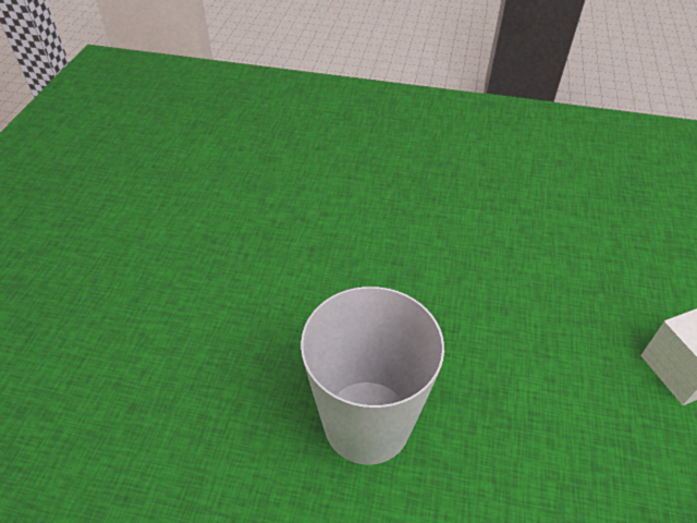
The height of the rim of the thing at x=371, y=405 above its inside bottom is 108 mm.
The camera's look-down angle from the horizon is 49°.
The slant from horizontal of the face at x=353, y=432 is 84°.
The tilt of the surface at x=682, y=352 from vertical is 0°.
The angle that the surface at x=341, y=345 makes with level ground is 84°.
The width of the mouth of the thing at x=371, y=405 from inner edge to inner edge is 89 mm.
